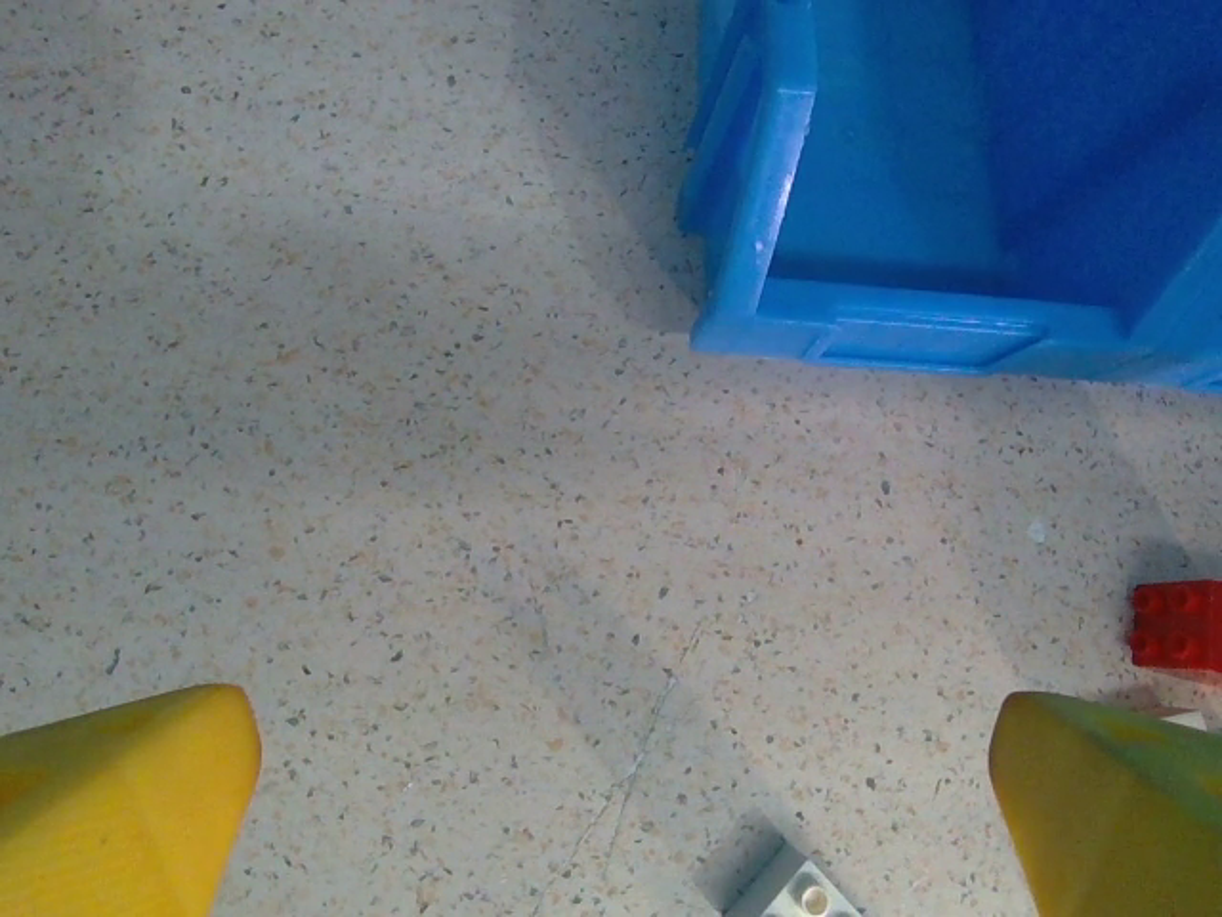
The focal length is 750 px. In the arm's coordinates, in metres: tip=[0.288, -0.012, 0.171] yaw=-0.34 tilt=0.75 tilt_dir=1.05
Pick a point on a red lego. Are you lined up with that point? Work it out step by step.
Red lego: pixel (1177, 621)
Where the gripper would land if it went straight down: (540, 686)
Gap right in the image ~ 0.225 m
Gap up in the image ~ 0.023 m
Image right, in the arm's axes = (cos(yaw), sin(yaw)) = (cos(-0.34), sin(-0.34)) = (0.943, -0.333)
Image up, in the arm's axes = (-sin(yaw), cos(yaw)) = (0.333, 0.943)
Move = gap right * image right + gap up * image up = 0.225 * (0.943, -0.333) + 0.023 * (0.333, 0.943) = (0.220, -0.053) m
Target = tip + move = (0.288, -0.012) + (0.220, -0.053) = (0.508, -0.065) m
Distance to move = sqrt(0.220**2 + (-0.053)**2) = 0.226 m
Lined up (within 0.02 m)? 0.226 >= 0.02, so no
